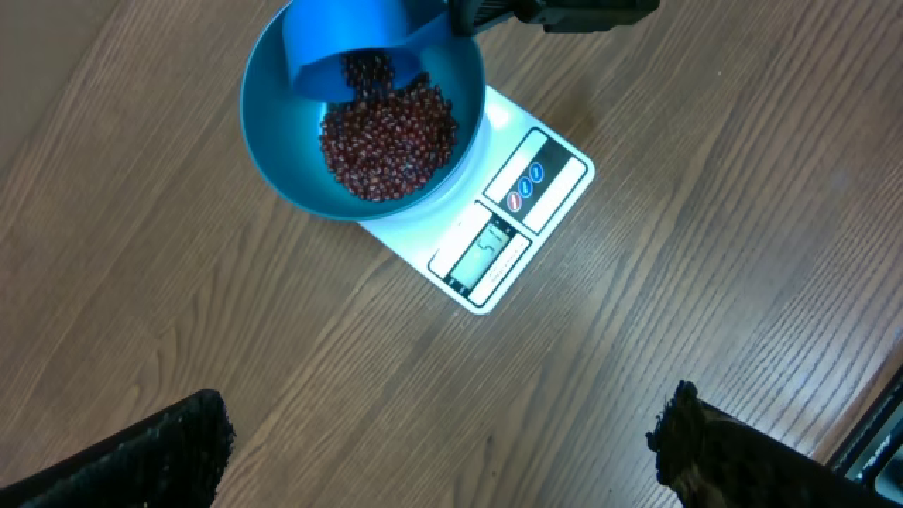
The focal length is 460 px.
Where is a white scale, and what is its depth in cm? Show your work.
Location: (469, 237)
Edges: (421, 273), (541, 123)
Span in the image = sqrt((541 - 421)^2 + (273 - 123)^2) = 192 px
True span: about 15.1 cm
Distance from the camera = focal length * true span / span in the image = 460 * 15.1 / 192 = 36.2 cm
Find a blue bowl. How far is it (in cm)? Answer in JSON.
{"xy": [280, 115], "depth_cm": 33.5}
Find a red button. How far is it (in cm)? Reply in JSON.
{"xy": [515, 202], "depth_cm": 36.1}
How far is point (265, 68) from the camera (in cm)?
31.6
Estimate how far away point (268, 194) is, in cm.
41.3
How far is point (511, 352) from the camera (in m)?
0.372
